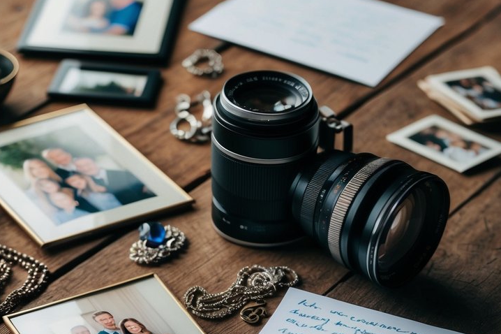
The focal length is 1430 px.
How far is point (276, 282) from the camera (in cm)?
88.0
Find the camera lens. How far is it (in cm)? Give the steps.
Location: (261, 154)
Edge pixels: (249, 243), (271, 71)
Apparent span = √((271 − 249)² + (243 − 71)²) = 173 px
Physical span ≈ 10.6 cm
Depth = focal length × physical span ÷ apparent span = 1430 × 10.6 ÷ 173 = 87.6 cm
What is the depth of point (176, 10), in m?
1.130
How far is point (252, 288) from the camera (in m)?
0.874
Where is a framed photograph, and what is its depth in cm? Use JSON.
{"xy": [68, 175], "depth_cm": 95.3}
